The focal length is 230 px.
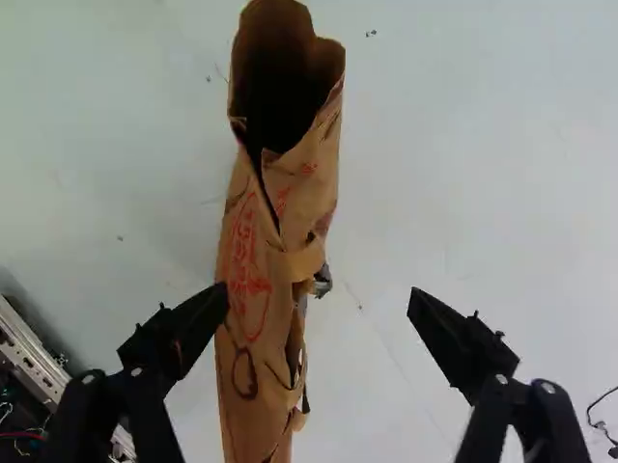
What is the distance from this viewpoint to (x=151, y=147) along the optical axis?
0.395 meters

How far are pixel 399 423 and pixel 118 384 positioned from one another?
825 mm

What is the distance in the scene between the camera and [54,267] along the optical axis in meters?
0.426

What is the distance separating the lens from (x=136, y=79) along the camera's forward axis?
36.5 cm

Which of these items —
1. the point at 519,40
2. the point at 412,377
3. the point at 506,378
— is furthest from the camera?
the point at 412,377

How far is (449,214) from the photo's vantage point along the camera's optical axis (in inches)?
20.12

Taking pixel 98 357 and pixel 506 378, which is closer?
pixel 506 378

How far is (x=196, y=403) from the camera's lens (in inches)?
22.09

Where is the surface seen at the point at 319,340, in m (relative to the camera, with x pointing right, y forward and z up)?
(0.004, 0.558, -0.242)

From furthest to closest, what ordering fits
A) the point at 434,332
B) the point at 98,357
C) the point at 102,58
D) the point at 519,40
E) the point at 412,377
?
the point at 412,377
the point at 98,357
the point at 519,40
the point at 102,58
the point at 434,332

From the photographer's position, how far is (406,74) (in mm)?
414

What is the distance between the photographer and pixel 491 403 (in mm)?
93

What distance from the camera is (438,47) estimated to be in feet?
1.334

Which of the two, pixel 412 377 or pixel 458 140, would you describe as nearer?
pixel 458 140

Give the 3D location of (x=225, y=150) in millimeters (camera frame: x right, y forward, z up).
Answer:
(-164, 412, 161)

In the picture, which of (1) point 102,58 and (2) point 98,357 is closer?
(1) point 102,58

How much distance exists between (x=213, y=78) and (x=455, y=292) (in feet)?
2.228

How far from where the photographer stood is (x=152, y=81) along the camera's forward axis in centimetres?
36.9

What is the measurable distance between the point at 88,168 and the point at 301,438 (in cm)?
80.6

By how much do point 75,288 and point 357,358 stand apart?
2.065 feet

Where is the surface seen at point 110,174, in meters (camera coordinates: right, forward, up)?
(-0.361, 0.398, 0.117)

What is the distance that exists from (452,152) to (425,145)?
64 mm

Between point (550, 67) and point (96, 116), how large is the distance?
2.787ft
